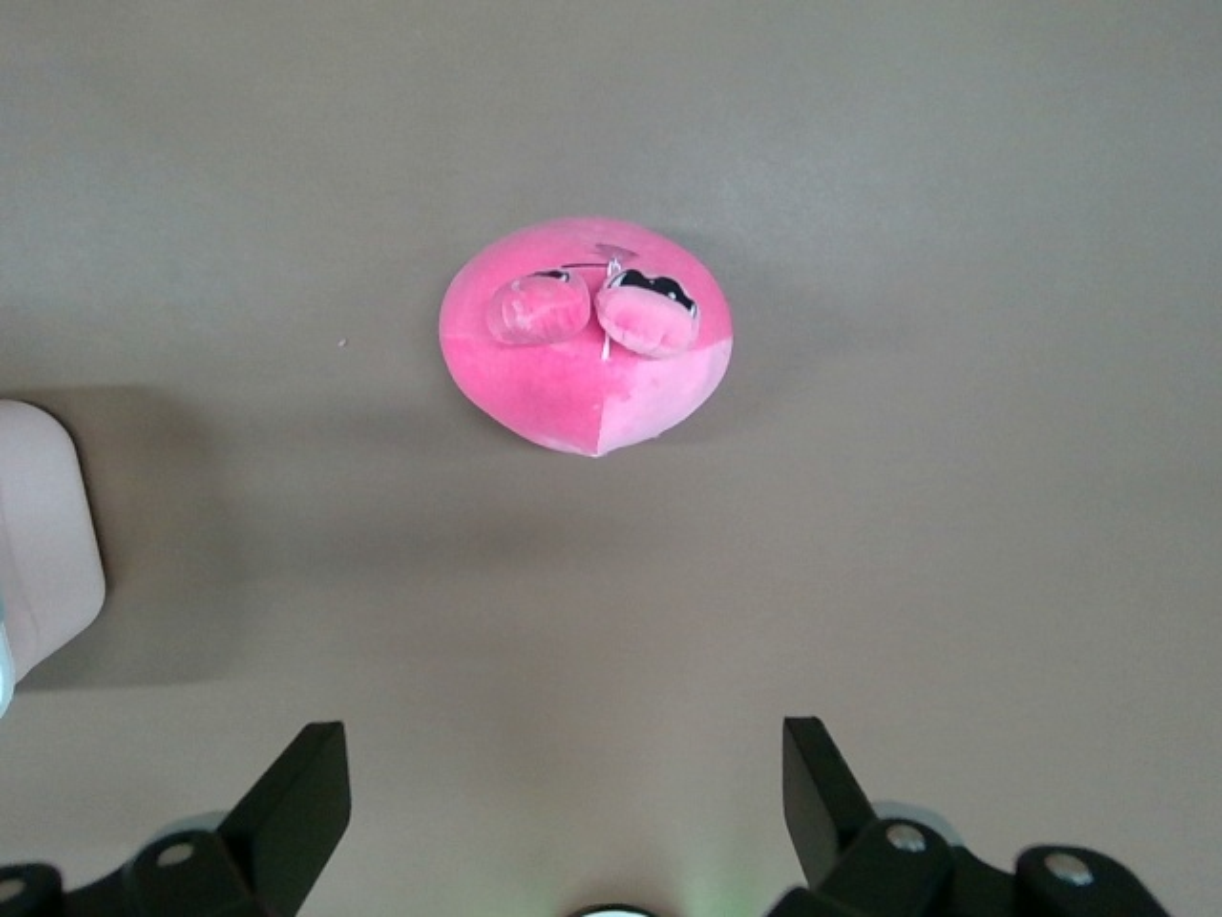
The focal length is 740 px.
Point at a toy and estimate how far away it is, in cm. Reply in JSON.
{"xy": [587, 333], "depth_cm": 39.9}
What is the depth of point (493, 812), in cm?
66.0
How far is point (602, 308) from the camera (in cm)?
38.5
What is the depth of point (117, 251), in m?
0.553
